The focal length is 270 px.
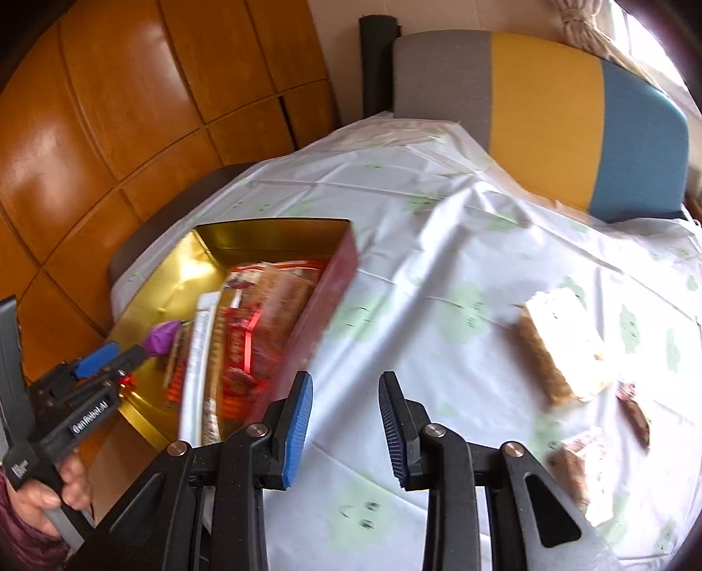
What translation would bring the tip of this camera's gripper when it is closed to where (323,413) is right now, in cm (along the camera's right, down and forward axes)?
(-1.9, 5.0, 7.7)

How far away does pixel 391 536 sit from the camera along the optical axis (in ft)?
0.434

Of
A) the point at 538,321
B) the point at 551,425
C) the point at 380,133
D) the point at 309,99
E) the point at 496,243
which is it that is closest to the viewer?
the point at 551,425

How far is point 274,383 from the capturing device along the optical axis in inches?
6.83

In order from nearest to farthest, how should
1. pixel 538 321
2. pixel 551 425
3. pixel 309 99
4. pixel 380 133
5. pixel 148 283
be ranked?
pixel 551 425 < pixel 538 321 < pixel 148 283 < pixel 380 133 < pixel 309 99

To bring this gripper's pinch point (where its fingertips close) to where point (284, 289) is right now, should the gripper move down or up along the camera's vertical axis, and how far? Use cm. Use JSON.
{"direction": "up", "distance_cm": 5.2}

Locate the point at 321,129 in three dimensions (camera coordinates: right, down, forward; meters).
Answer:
(-0.126, -0.920, 1.188)

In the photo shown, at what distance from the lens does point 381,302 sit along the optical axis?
26.1cm

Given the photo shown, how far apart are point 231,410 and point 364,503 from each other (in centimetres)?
11.9

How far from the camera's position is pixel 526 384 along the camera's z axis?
7.08 inches

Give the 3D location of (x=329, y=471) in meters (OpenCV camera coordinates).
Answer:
(-0.012, 0.122, 0.172)

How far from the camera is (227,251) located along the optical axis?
38.4 centimetres

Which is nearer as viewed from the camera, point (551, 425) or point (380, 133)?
point (551, 425)

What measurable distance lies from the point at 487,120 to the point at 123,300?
109.2 cm

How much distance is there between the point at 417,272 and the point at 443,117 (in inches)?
31.15

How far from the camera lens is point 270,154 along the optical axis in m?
1.039

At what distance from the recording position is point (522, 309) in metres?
0.202

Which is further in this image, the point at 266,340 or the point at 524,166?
the point at 524,166

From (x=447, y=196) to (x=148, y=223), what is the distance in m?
0.835

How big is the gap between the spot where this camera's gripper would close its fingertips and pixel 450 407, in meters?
0.105

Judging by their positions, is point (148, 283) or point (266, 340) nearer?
point (266, 340)

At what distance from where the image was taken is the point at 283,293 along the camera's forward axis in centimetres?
24.2

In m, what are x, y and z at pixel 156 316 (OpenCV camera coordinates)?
(-0.281, 0.016, 0.330)

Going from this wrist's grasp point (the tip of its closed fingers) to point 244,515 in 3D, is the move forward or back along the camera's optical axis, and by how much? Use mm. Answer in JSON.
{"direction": "back", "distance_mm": 86}

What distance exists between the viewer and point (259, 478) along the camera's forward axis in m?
0.062

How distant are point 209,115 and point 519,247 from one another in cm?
107.3

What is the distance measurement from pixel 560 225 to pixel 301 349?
1.227 feet
